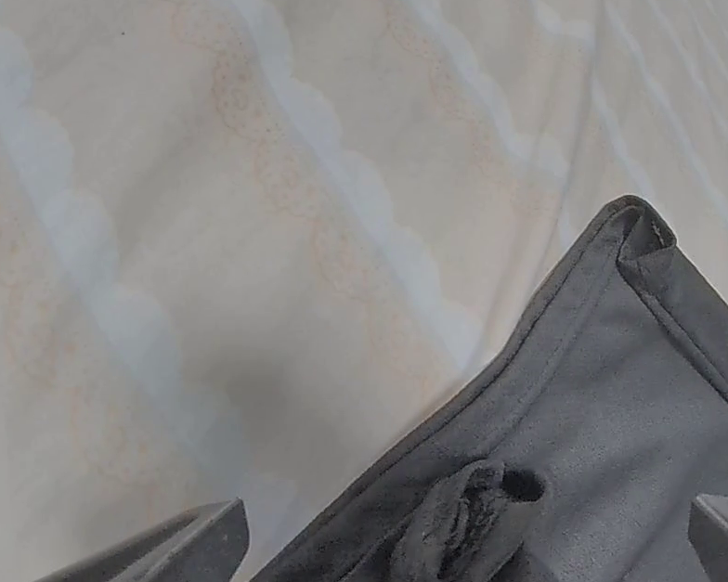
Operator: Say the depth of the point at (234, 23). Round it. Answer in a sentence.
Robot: In this image, the depth of the point at (234, 23) is roughly 14 centimetres.
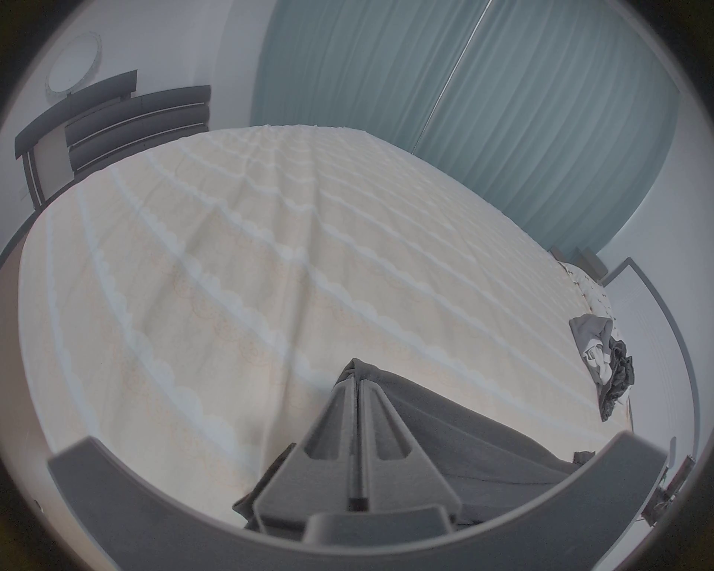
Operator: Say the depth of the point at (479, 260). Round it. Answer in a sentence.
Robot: In this image, the depth of the point at (479, 260) is roughly 35 centimetres.
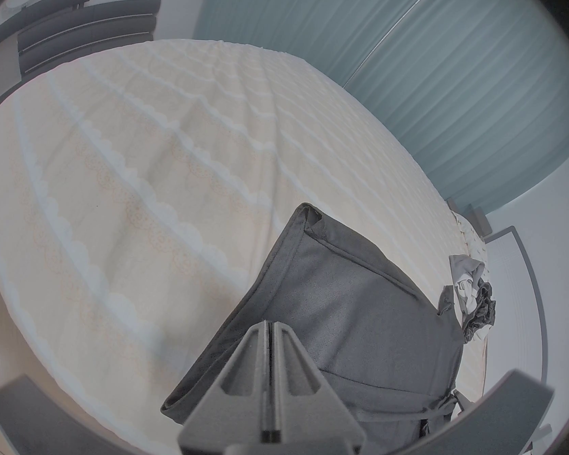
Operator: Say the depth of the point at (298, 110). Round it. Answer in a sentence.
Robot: In this image, the depth of the point at (298, 110) is roughly 36 centimetres.
